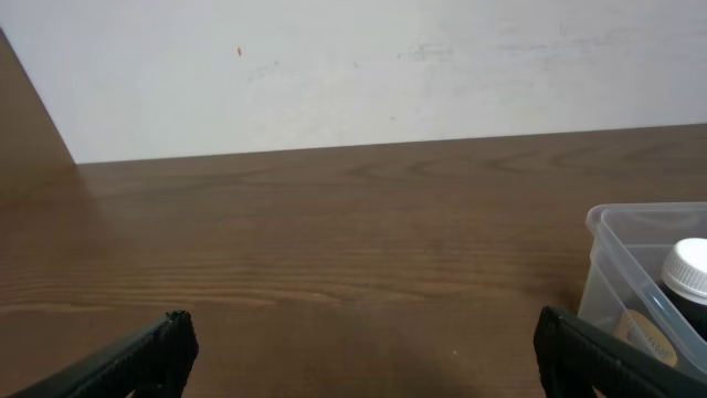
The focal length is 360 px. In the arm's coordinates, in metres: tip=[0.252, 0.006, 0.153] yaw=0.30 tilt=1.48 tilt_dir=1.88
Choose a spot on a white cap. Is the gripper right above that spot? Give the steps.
White cap: at (683, 275)
Spot straight below the gripper: below the picture
Gap right in the picture ≈ 0.162 m
Gap up in the picture ≈ 0.071 m
Picture right, in the arm's axes = (cos(yaw), sin(yaw)) = (cos(0.30), sin(0.30)) = (0.955, 0.296)
Picture up, in the arm's axes = (-sin(yaw), cos(yaw)) = (-0.296, 0.955)
Move = gap right × picture right + gap up × picture up = 0.162 × (0.955, 0.296) + 0.071 × (-0.296, 0.955) = (0.134, 0.116) m
Goal = tip + move = (0.252, 0.006) + (0.134, 0.116) = (0.386, 0.122) m
Distance to move = √(0.134² + 0.116²) = 0.177 m
Lined up (within 0.02 m)? 0.177 ≥ 0.02, so no
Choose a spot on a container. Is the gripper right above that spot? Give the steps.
Container: at (636, 230)
Spot straight below the gripper: below the picture
Gap right in the picture ≈ 0.193 m
Gap up in the picture ≈ 0.141 m
Picture right, in the arm's axes = (cos(yaw), sin(yaw)) = (cos(0.30), sin(0.30)) = (0.955, 0.296)
Picture up, in the arm's axes = (-sin(yaw), cos(yaw)) = (-0.296, 0.955)
Move = gap right × picture right + gap up × picture up = 0.193 × (0.955, 0.296) + 0.141 × (-0.296, 0.955) = (0.143, 0.192) m
Goal = tip + move = (0.252, 0.006) + (0.143, 0.192) = (0.395, 0.198) m
Distance to move = √(0.143² + 0.192²) = 0.239 m
Lined up (within 0.02 m)? 0.239 ≥ 0.02, so no
